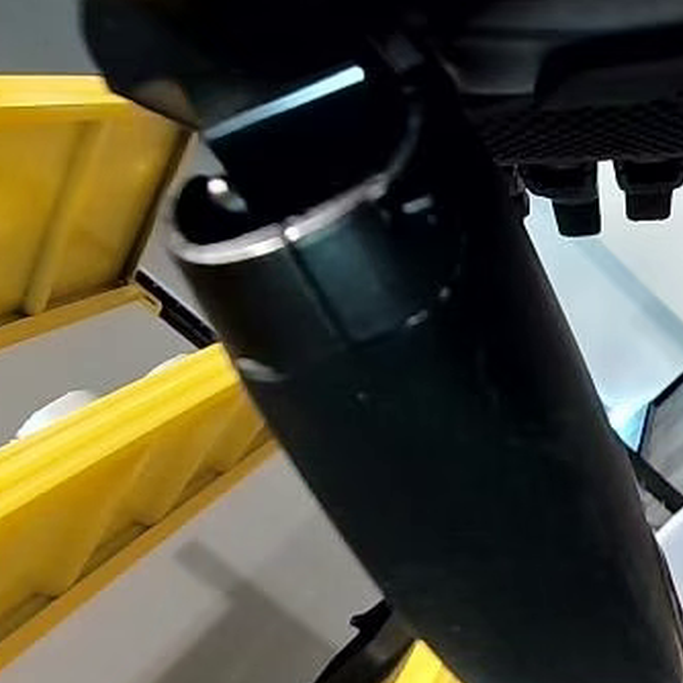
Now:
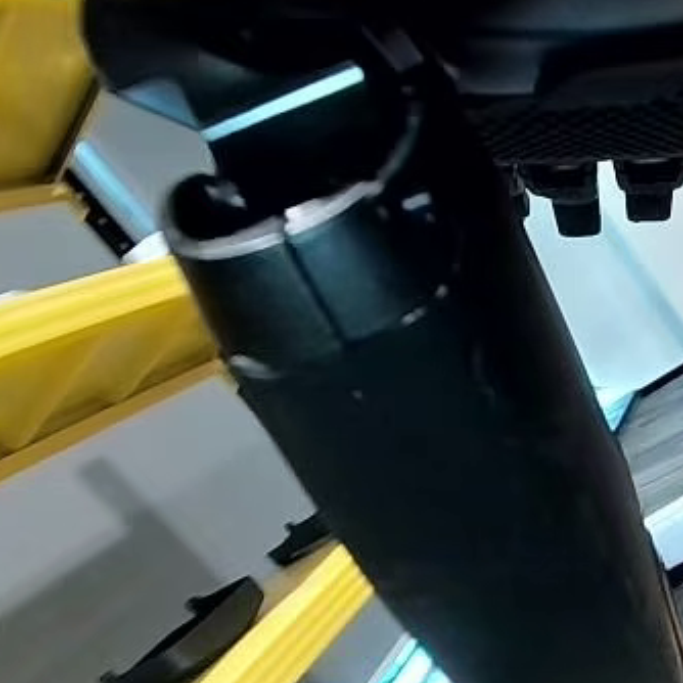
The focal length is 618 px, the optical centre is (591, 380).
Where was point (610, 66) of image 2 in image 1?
on the gripper
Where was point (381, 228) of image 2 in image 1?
on the gripper
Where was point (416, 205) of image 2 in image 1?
on the gripper
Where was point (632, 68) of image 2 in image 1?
on the gripper
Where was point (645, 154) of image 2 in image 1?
on the gripper
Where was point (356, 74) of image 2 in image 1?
on the gripper
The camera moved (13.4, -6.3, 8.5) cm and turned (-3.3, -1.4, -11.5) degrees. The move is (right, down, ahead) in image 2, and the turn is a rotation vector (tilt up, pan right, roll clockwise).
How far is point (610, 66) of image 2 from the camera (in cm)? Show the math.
In image 1: it moves with the camera, so can't triangulate
Estimated depth ≈ 6.0 cm
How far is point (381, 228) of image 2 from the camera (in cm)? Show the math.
In image 1: it moves with the camera, so can't triangulate
Estimated depth ≈ 5.7 cm
